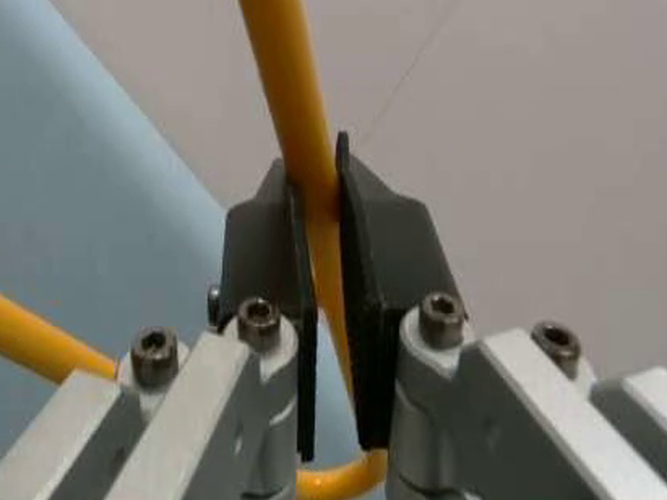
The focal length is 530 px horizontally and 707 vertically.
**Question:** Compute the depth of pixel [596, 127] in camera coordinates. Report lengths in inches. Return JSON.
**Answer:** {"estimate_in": 23.2}

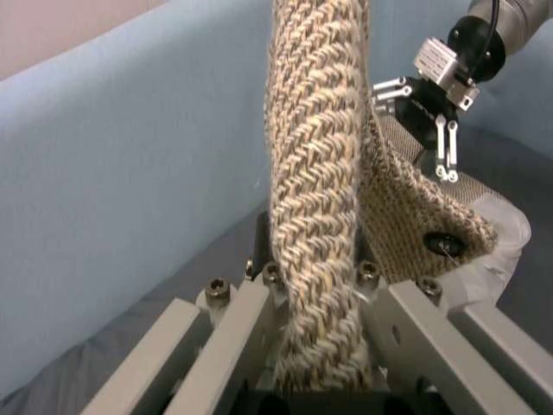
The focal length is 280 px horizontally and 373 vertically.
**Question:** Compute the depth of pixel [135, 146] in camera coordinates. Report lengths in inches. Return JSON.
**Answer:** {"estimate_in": 21.1}

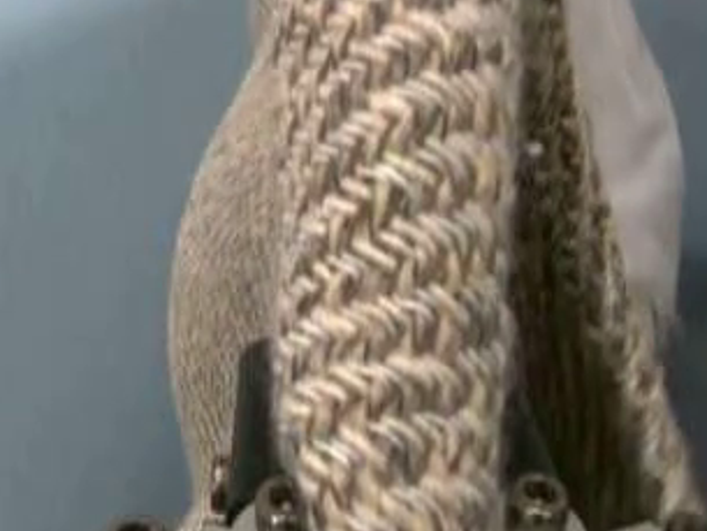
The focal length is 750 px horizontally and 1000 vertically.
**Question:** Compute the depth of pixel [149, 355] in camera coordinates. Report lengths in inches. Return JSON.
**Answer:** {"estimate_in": 24.5}

